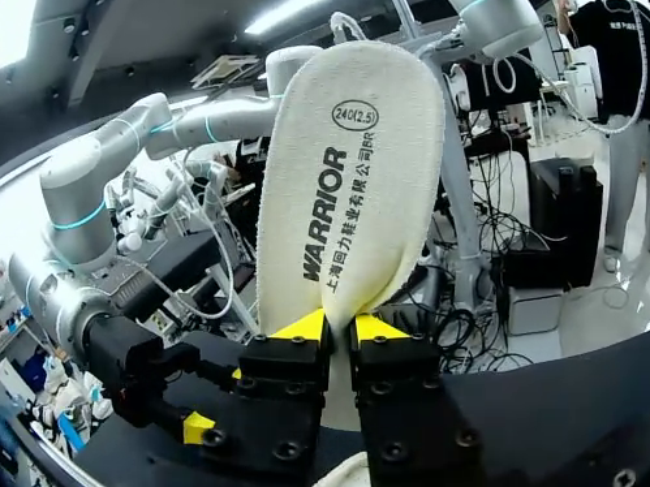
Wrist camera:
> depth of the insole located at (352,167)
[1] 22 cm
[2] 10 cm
[2]
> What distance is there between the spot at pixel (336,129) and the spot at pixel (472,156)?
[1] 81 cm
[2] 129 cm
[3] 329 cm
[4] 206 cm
[2]
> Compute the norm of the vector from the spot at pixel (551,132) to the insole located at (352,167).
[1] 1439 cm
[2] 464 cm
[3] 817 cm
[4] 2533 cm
[2]
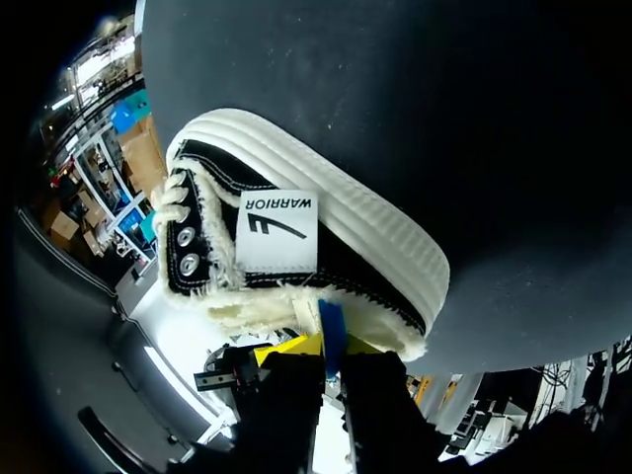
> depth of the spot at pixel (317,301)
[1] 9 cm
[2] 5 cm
[1]
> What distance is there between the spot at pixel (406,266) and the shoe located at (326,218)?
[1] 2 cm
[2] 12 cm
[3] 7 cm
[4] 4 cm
[4]
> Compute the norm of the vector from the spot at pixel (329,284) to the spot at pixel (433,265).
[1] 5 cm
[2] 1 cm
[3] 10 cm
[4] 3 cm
[1]
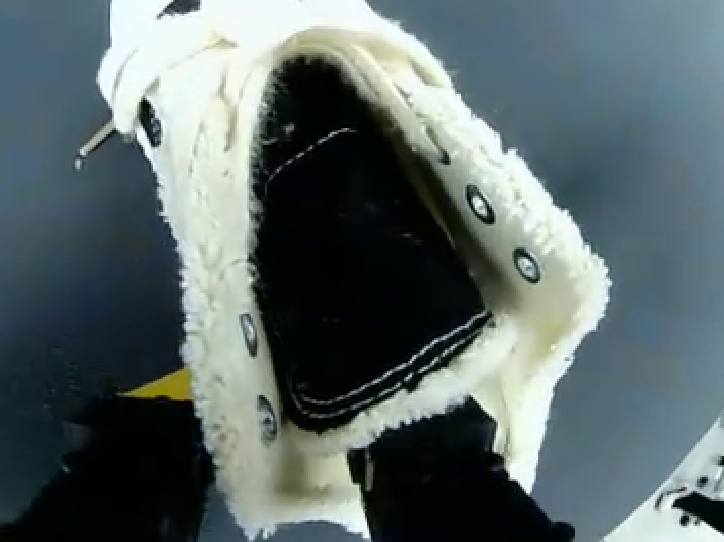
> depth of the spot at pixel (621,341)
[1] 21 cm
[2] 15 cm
[1]
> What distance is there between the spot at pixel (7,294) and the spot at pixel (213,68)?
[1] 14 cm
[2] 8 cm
[1]
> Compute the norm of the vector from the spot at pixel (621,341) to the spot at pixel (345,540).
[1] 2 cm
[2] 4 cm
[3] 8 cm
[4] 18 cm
[4]
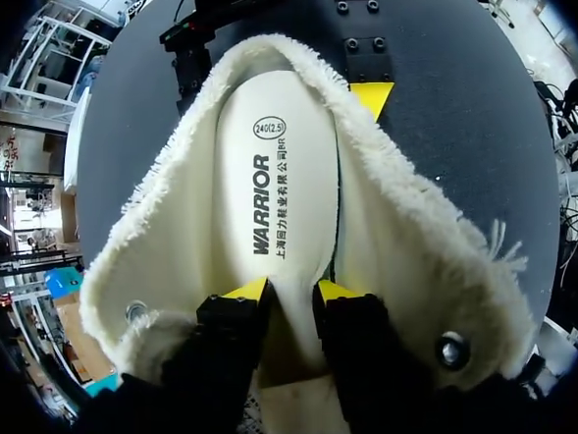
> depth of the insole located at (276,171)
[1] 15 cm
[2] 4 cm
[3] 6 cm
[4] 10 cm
[4]
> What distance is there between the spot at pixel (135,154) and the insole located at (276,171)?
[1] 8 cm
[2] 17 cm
[2]
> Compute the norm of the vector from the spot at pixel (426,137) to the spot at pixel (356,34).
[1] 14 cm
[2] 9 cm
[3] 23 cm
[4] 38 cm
[2]
